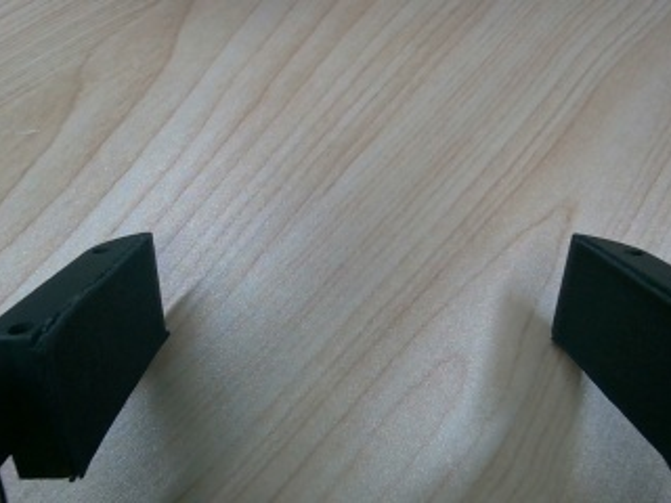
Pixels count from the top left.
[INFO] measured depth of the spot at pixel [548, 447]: 3.6 in
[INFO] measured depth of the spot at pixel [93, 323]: 2.6 in
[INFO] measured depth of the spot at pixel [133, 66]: 5.2 in
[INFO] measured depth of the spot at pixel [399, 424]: 3.6 in
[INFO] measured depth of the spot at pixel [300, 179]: 4.6 in
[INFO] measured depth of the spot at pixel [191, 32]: 5.5 in
